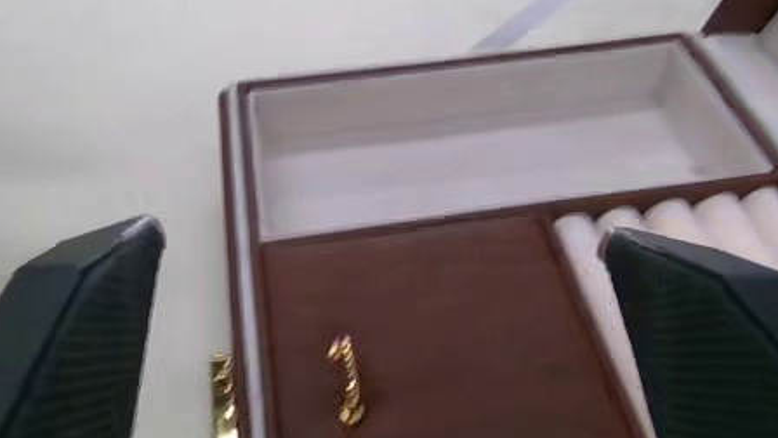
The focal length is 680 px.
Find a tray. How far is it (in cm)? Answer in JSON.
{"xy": [464, 390], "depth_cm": 15.0}
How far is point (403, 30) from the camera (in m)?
0.32
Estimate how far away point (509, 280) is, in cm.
16.9
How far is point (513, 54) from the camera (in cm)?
22.7
